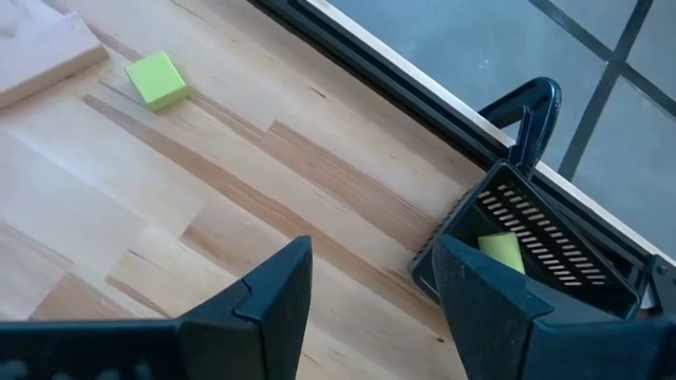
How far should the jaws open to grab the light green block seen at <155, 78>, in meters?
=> About 0.029 m across.
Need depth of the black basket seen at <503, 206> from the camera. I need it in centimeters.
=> The black basket seen at <503, 206> sits about 27.4 cm away.
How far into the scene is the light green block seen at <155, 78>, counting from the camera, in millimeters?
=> It's roughly 240 mm from the lens.
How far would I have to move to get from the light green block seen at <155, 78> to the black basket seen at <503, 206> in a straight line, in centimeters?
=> roughly 27.8 cm
